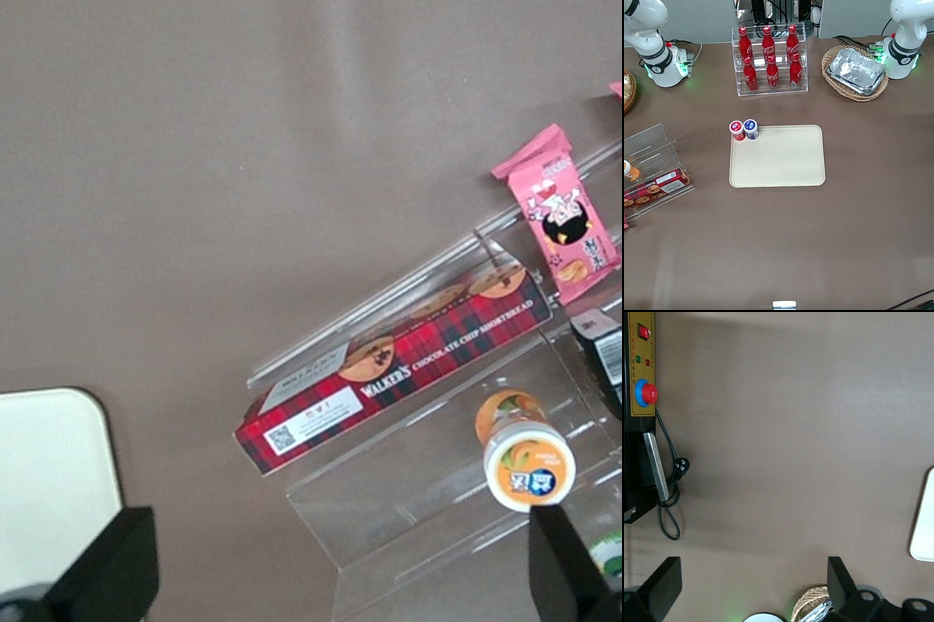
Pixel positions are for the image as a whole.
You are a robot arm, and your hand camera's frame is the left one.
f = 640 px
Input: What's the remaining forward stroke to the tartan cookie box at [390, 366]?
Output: approximately 29.2 cm
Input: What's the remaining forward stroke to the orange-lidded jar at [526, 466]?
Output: approximately 23.2 cm
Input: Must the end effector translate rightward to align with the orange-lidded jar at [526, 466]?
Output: yes
